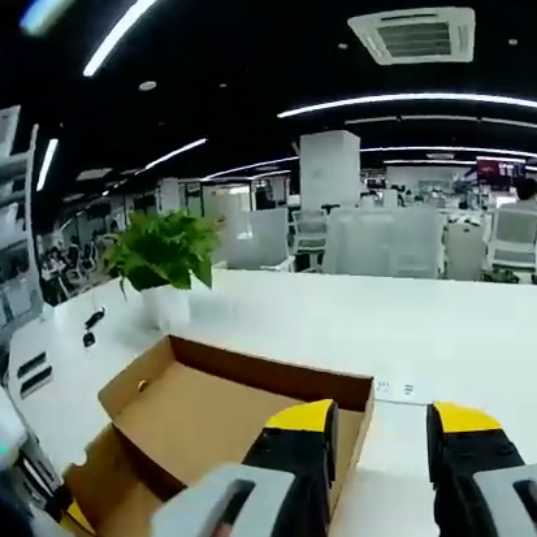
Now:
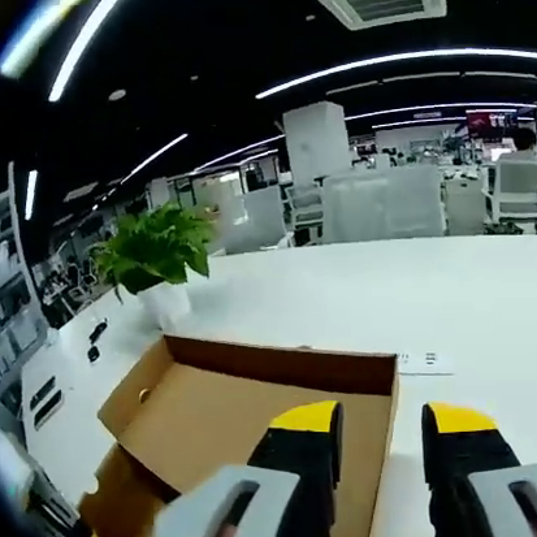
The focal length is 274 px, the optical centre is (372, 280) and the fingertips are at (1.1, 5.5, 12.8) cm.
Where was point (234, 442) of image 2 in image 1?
[227, 441]
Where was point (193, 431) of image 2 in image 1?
[188, 423]
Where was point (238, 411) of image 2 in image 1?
[231, 413]
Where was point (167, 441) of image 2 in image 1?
[162, 430]
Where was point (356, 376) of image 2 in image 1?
[339, 393]
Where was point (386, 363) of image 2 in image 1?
[365, 384]
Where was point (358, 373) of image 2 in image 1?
[341, 391]
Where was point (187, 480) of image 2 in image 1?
[185, 474]
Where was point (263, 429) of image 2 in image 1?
[258, 430]
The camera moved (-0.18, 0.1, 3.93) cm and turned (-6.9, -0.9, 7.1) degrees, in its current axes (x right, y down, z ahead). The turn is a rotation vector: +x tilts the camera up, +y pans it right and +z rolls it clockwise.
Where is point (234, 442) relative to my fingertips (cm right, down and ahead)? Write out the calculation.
Match in image 1: (227, 441)
Lens distortion: too large to triangulate
Depth ≈ 18.3 cm
Right of the camera ≈ -11.8 cm
Down from the camera ≈ 13.9 cm
Offset = (right, down, depth) - fingertips = (-11.8, 13.9, 18.3) - (1.1, 5.5, 12.8) = (-12.9, 8.4, 5.5) cm
Between the fingers? no
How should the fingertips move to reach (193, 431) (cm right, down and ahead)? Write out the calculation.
Match in image 1: (188, 423)
Lens distortion: too large to triangulate
Depth ≈ 19.0 cm
Right of the camera ≈ -17.1 cm
Down from the camera ≈ 14.3 cm
Offset = (right, down, depth) - fingertips = (-17.1, 14.3, 19.0) - (1.1, 5.5, 12.8) = (-18.2, 8.8, 6.2) cm
Between the fingers? no
